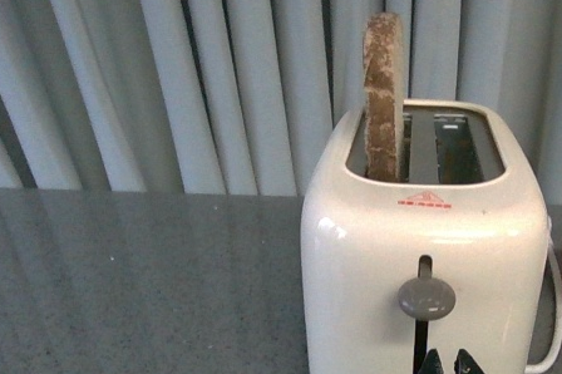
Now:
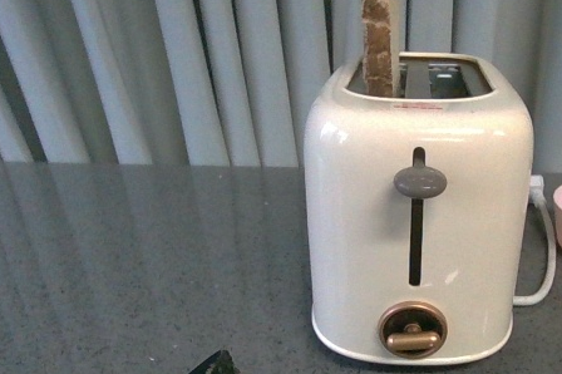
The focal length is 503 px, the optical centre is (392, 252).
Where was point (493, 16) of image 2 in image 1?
[501, 49]
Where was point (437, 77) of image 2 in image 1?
[443, 128]
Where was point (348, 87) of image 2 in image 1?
[348, 161]
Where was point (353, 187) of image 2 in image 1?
[353, 290]
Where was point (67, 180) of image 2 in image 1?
[57, 211]
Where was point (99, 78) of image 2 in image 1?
[89, 106]
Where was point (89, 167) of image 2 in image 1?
[80, 195]
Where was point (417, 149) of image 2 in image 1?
[423, 257]
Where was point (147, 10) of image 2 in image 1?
[138, 37]
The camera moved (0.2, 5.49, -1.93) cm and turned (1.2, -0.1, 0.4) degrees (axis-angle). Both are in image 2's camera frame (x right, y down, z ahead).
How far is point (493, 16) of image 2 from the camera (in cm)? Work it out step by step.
In image 1: (501, 49)
Lens distortion: small
Corrected for the turn = (501, 49) rotated by (-1.2, 0.1, -0.4) degrees = (500, 60)
Disparity in y = 60 - 16 = 44 px
Pixels from centre = 60 - 252 = -192 px
Depth = (focal length * move down - pixels from centre * move ahead) / disparity = (503 * 5.49 - (-192) * (-1.93)) / 44 = (2761.47 - 370.56) / 44 = 2390.91 / 44 = 54.3 cm
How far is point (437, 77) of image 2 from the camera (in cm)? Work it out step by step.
In image 1: (443, 128)
Lens distortion: small
Corrected for the turn = (443, 128) rotated by (-1.2, 0.1, -0.4) degrees = (443, 139)
Disparity in y = 139 - 77 = 62 px
Pixels from centre = 139 - 252 = -113 px
Depth = (focal length * move down - pixels from centre * move ahead) / disparity = (503 * 5.49 - (-113) * (-1.93)) / 62 = (2761.47 - 218.09) / 62 = 2543.38 / 62 = 41.0 cm
